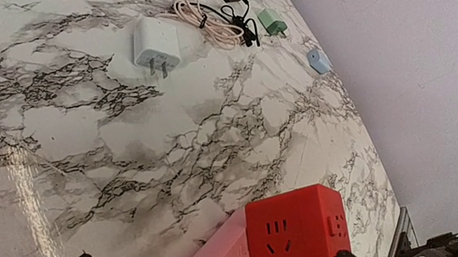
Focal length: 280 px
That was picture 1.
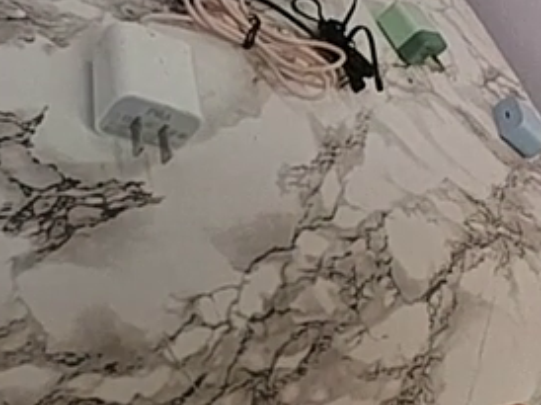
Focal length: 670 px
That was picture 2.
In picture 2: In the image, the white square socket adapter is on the left.
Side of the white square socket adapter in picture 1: left.
